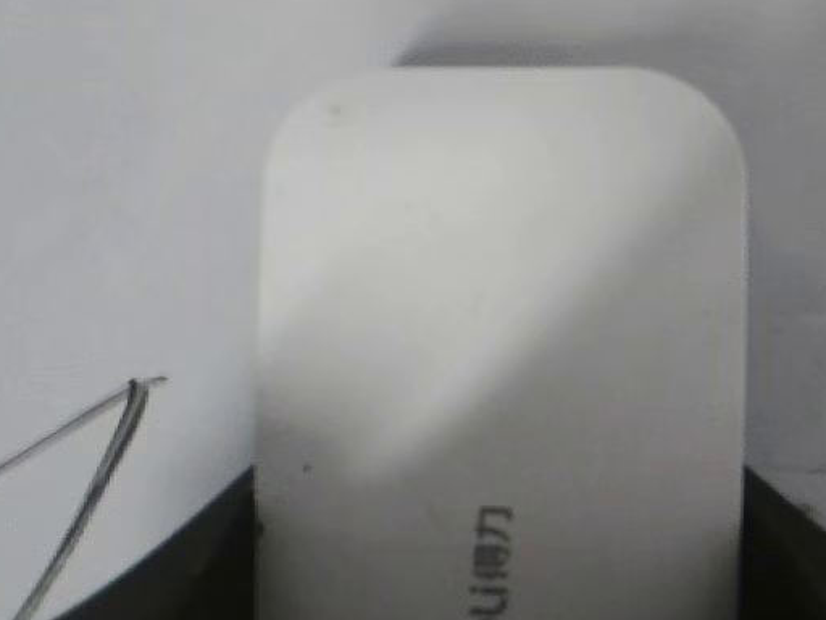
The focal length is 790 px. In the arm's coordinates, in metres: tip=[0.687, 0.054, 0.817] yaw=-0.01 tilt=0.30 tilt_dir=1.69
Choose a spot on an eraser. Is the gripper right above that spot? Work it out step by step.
Eraser: at (496, 427)
Going straight down, the gripper lands at: (491, 512)
Gap right in the image ≈ 0.001 m
Gap up in the image ≈ 0.018 m
Image right, in the arm's axes = (cos(yaw), sin(yaw)) = (cos(-0.01), sin(-0.01)) = (1.000, -0.010)
Image up, in the arm's axes = (-sin(yaw), cos(yaw)) = (0.010, 1.000)
Move = gap right * image right + gap up * image up = 0.001 * (1.000, -0.010) + 0.018 * (0.010, 1.000) = (0.001, 0.018) m
Goal = tip + move = (0.687, 0.054) + (0.001, 0.018) = (0.688, 0.072) m
Distance to move = sqrt(0.001^2 + 0.018^2) = 0.018 m
Lined up (within 0.02 m)? 0.018 < 0.02, so yes
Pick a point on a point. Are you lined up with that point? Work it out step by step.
Point: at (107, 470)
Going straight down, the gripper lands at: (491, 512)
Gap right in the image ≈ -0.073 m
Gap up in the image ≈ -0.002 m
Image right, in the arm's axes = (cos(yaw), sin(yaw)) = (cos(-0.01), sin(-0.01)) = (1.000, -0.010)
Image up, in the arm's axes = (-sin(yaw), cos(yaw)) = (0.010, 1.000)
Move = gap right * image right + gap up * image up = -0.073 * (1.000, -0.010) + (-0.002) * (0.010, 1.000) = (-0.073, -0.001) m
Goal = tip + move = (0.687, 0.054) + (-0.073, -0.001) = (0.614, 0.053) m
Distance to move = sqrt((-0.073)^2 + (-0.001)^2) = 0.073 m
Lined up (within 0.02 m)? 0.073 >= 0.02, so no
